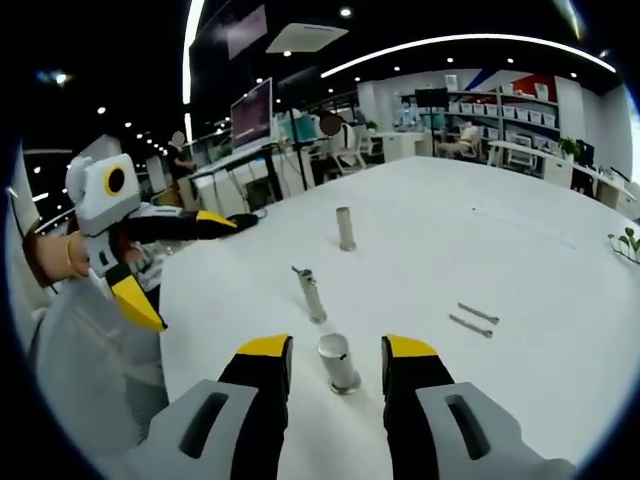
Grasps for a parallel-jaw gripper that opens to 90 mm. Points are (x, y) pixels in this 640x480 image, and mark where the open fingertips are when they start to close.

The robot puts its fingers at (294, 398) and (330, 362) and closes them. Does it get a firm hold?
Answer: No

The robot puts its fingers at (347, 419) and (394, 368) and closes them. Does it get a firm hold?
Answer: No

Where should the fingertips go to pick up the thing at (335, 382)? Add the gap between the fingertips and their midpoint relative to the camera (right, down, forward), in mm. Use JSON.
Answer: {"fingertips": [[313, 387], [361, 346]], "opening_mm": 47, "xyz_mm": [6, 85, 129]}

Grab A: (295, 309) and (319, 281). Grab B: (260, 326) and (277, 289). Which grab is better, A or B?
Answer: A

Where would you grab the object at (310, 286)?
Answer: [[293, 309], [326, 282]]

